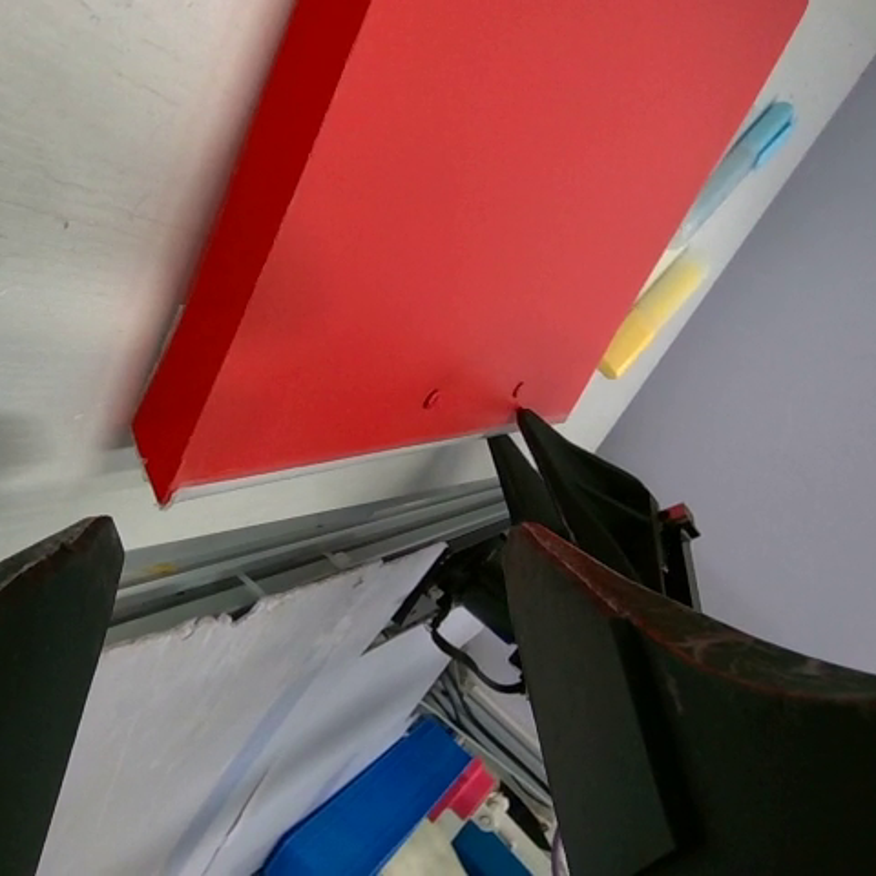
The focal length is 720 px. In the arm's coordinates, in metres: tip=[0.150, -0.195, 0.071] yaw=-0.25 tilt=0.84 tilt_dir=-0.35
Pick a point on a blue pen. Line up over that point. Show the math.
Blue pen: pixel (767, 135)
Spot straight below the gripper: (185, 426)
Offset right in the picture ~ 0.413 m
Offset up in the picture ~ -0.108 m, ignoring height (the point only appears above the landing spot because of the viewpoint)
Picture right, in the arm's axes = (cos(yaw), sin(yaw)) = (cos(-0.25), sin(-0.25)) = (0.969, -0.247)
Picture up, in the arm's axes = (-sin(yaw), cos(yaw)) = (0.247, 0.969)
Move = offset right * picture right + offset up * picture up = 0.413 * (0.969, -0.247) + (-0.108) * (0.247, 0.969) = (0.374, -0.207) m
New position = tip + move = (0.150, -0.195) + (0.374, -0.207) = (0.524, -0.402) m
Distance to move = sqrt(0.374**2 + (-0.207)**2) = 0.427 m
Lined up already (within 0.02 m)? 0.427 >= 0.02, so no
